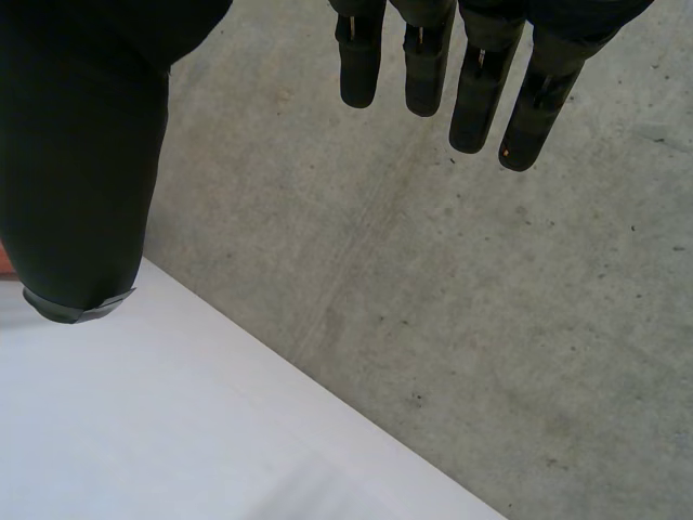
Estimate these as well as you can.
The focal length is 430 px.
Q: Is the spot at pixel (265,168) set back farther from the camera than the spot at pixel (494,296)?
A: yes
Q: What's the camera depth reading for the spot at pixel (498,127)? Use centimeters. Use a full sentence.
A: The distance from the camera to the spot at pixel (498,127) is 63.9 cm.
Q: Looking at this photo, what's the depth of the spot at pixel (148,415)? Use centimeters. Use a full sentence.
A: The depth at the spot at pixel (148,415) is 44.2 cm.
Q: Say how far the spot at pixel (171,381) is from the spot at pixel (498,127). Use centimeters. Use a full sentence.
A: From the spot at pixel (171,381) to the spot at pixel (498,127) it is 57.5 cm.
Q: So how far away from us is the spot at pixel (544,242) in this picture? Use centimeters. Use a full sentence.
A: The distance from the camera to the spot at pixel (544,242) comes out to 61.2 cm.
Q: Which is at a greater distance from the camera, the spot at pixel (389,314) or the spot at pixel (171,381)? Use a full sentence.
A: Checking the spot at pixel (389,314) against the spot at pixel (171,381), the farther from the camera turns out to be the spot at pixel (389,314).
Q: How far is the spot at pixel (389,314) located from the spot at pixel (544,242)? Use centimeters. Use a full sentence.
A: From the spot at pixel (389,314) to the spot at pixel (544,242) it is 25.5 cm.
